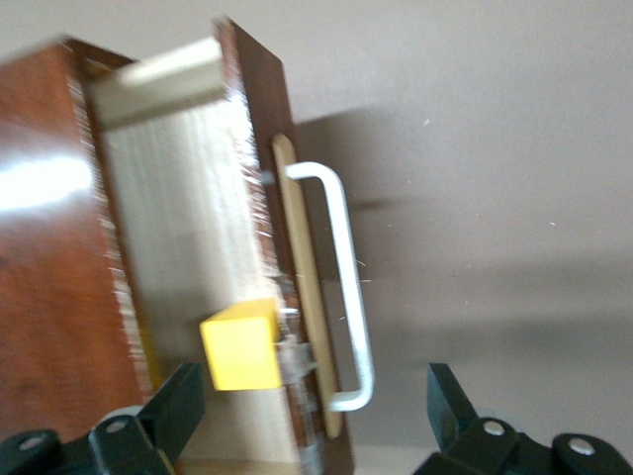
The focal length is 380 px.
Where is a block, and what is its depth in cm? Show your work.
Position in the image: (240, 344)
Endpoints: (236, 304), (244, 389)
Apparent size = sqrt((244 - 236)**2 + (389 - 304)**2) = 85 px
Actual size ~ 5.9 cm
Distance from the camera = focal length * actual size / apparent size = 380 * 5.9 / 85 = 26.4 cm
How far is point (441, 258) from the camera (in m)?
0.366
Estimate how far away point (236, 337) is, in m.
0.256
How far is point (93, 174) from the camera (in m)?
0.223
